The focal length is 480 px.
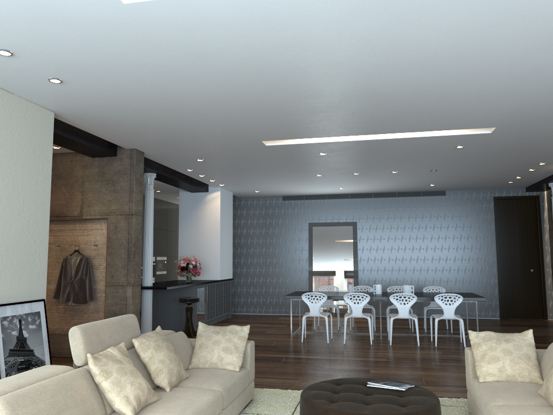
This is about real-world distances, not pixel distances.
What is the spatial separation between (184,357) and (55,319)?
3.64 m

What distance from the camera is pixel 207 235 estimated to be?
1068 centimetres

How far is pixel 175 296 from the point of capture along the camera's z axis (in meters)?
9.27

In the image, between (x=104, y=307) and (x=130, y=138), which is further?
(x=104, y=307)

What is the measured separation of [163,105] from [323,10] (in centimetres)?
242

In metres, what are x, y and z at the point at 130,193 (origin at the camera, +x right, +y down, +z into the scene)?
(-2.11, -0.21, 6.91)

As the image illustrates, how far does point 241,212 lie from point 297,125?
22.5 ft

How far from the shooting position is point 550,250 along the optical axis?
10.9 m

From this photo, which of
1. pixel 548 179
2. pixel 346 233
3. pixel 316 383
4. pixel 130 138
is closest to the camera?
pixel 316 383

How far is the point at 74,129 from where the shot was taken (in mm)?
6044

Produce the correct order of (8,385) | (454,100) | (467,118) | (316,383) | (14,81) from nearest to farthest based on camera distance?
(8,385) → (316,383) → (14,81) → (454,100) → (467,118)

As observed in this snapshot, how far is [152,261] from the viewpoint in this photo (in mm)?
8276

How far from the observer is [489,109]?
17.2 ft

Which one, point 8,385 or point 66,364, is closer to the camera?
point 8,385

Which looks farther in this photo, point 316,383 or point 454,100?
point 454,100

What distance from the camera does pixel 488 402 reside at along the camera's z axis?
3.41m

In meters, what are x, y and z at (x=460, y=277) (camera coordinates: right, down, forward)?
(4.30, 1.63, 11.19)

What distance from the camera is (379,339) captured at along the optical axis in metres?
8.29

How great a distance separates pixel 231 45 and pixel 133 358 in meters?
2.49

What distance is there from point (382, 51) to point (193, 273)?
6980mm

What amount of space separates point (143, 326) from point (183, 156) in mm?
2981

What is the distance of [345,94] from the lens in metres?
4.72

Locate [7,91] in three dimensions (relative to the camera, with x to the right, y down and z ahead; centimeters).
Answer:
(-257, -111, 458)
